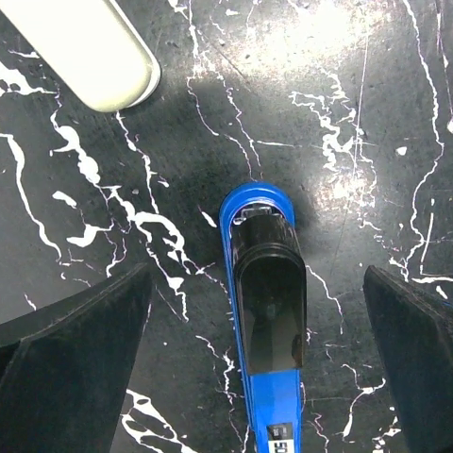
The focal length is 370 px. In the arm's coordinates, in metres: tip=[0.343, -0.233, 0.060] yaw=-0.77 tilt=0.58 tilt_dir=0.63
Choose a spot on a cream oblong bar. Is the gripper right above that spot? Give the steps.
Cream oblong bar: at (85, 38)
Spot straight below the gripper: (257, 274)
Gap right in the picture ~ -0.057 m
Gap up in the picture ~ 0.085 m
Picture right, in the arm's axes = (cos(yaw), sin(yaw)) = (cos(-0.77), sin(-0.77)) = (0.718, -0.696)
Picture up, in the arm's axes = (-sin(yaw), cos(yaw)) = (0.696, 0.718)
Move = gap right * picture right + gap up * picture up = -0.057 * (0.718, -0.696) + 0.085 * (0.696, 0.718) = (0.018, 0.101) m
New position = tip + move = (0.343, -0.233) + (0.018, 0.101) = (0.361, -0.132) m
Distance to move = sqrt(0.018**2 + 0.101**2) = 0.103 m
Lined up (within 0.02 m)? 0.103 >= 0.02, so no
